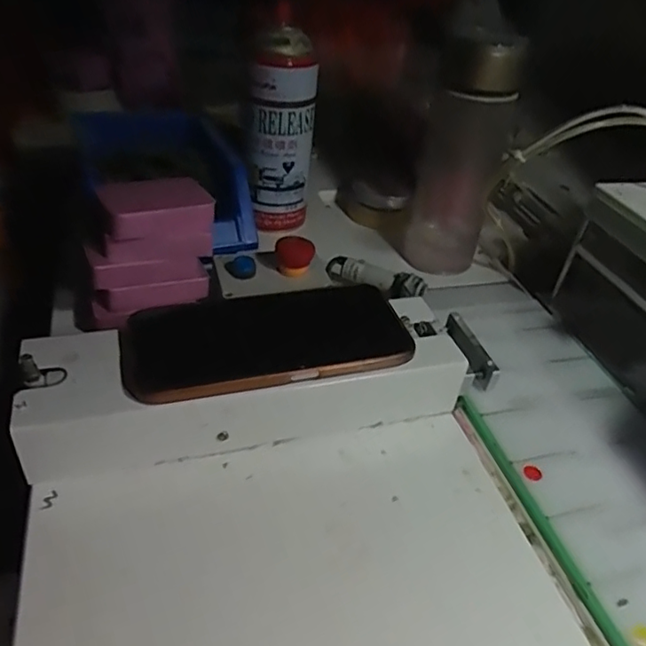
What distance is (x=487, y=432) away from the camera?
1.206 ft

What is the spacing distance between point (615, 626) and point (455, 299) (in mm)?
262

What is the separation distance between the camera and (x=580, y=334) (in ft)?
1.495

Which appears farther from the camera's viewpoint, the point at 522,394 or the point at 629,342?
the point at 629,342

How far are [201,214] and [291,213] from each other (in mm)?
167

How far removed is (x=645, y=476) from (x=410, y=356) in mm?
158

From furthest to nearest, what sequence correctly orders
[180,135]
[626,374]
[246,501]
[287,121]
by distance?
[180,135]
[287,121]
[626,374]
[246,501]

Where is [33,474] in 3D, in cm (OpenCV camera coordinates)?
(-15.4, 8.0, 30.8)

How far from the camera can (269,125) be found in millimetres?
475

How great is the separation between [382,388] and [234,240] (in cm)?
18.5

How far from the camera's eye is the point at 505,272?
1.784 feet

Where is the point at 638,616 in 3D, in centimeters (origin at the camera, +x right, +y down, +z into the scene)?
(15.2, 14.1, 27.9)

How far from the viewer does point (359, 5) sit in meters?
0.684

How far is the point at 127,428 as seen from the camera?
1.003 ft

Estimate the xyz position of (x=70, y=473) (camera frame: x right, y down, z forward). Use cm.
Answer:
(-13.8, 8.2, 31.5)

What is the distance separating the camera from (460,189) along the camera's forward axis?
0.526 meters

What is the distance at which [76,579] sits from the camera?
0.942ft

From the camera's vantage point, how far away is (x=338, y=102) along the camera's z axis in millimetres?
694

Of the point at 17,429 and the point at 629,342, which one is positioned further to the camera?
the point at 629,342

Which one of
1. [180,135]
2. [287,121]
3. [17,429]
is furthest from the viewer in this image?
[180,135]

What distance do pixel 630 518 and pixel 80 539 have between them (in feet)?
0.979

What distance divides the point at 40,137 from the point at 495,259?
551 mm

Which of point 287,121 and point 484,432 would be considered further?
point 287,121
